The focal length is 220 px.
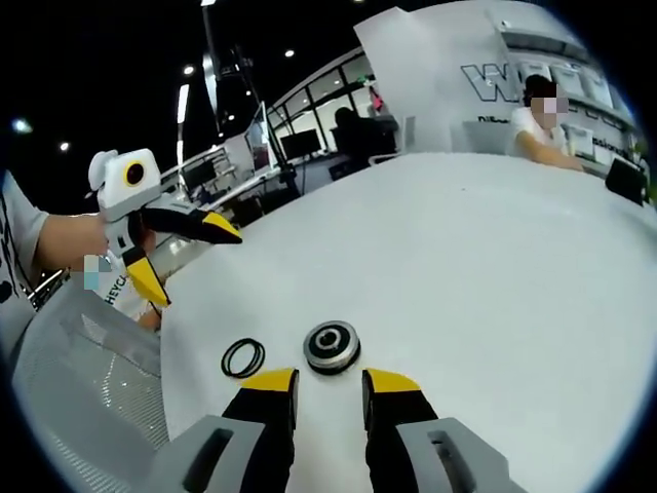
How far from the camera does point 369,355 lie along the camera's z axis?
0.495ft

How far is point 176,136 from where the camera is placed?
2.85 meters

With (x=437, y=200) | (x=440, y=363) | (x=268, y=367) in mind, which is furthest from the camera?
(x=437, y=200)

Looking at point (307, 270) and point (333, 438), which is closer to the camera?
point (333, 438)

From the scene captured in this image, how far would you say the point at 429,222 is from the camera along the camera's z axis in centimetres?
29.9

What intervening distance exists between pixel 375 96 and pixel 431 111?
26.65 inches

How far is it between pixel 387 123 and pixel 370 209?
6.954ft

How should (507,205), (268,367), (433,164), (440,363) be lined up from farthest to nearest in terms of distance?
(433,164), (507,205), (268,367), (440,363)

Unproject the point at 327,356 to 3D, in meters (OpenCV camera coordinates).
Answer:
(-0.002, 0.066, 0.141)

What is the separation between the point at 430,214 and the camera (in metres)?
0.32

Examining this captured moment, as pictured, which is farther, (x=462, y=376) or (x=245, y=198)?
(x=245, y=198)

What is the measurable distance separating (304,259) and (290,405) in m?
0.25

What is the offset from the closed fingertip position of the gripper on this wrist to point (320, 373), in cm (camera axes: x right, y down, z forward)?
(-1.1, 2.1, 2.1)

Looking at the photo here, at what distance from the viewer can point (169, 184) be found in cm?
352.8

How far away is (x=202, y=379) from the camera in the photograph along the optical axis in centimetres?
16.4

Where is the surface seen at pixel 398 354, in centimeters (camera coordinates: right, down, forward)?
(5.0, 6.8, 14.3)

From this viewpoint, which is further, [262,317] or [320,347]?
[262,317]

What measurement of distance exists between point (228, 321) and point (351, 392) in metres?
0.17

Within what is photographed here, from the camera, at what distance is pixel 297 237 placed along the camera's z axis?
392 millimetres

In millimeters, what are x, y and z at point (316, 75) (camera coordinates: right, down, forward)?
(-238, -3234, 2724)

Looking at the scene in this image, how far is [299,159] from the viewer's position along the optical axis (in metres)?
2.46

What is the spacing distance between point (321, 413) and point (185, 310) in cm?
28.4

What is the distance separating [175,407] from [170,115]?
158.38 inches

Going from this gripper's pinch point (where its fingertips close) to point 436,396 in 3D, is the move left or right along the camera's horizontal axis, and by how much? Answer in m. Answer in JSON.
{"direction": "right", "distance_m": 0.063}

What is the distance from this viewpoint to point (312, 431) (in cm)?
10.9

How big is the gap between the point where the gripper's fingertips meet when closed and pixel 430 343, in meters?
0.07

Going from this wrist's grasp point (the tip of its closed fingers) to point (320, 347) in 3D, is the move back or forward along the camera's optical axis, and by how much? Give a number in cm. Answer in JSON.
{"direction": "forward", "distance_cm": 2.2}
